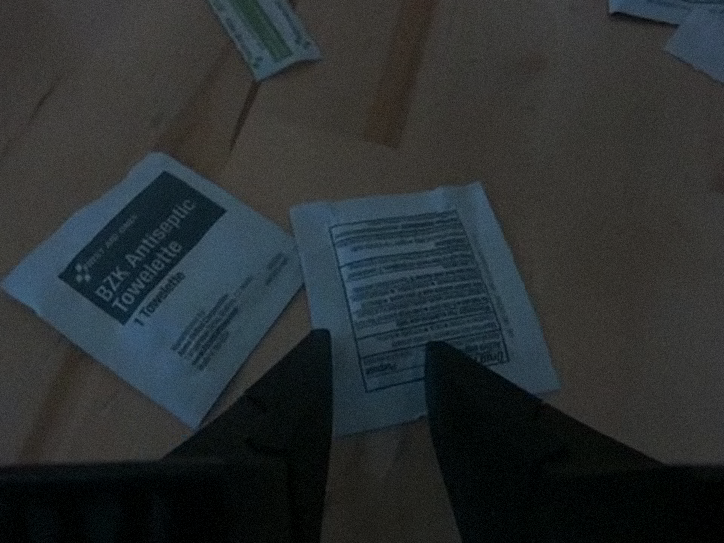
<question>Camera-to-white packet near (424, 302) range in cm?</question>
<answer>about 11.7 cm</answer>
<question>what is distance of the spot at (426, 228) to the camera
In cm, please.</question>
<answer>about 12.6 cm</answer>
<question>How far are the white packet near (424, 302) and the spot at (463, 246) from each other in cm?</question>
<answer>about 1.9 cm</answer>
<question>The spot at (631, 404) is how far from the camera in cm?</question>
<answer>about 11.4 cm</answer>
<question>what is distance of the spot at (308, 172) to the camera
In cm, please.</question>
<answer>about 13.0 cm</answer>
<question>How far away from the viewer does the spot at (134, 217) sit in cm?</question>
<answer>about 11.8 cm</answer>
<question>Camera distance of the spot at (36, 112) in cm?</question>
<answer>about 12.9 cm</answer>
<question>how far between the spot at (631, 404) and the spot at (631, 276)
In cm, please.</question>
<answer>about 3.3 cm</answer>
